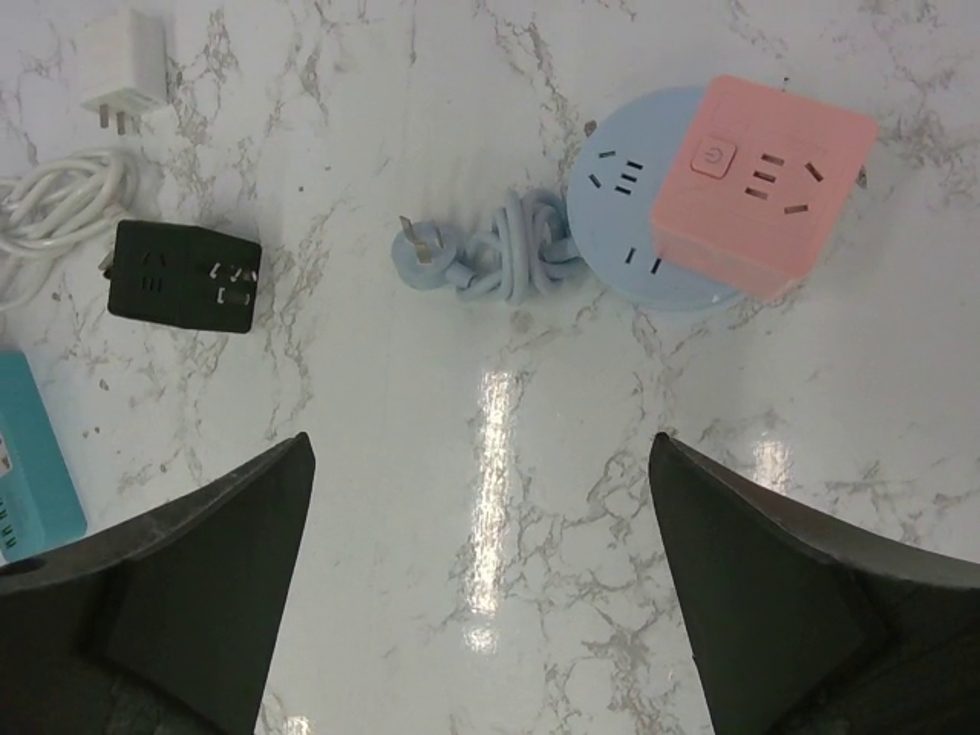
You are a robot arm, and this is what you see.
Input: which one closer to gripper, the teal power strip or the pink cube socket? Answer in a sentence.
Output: The answer is the pink cube socket.
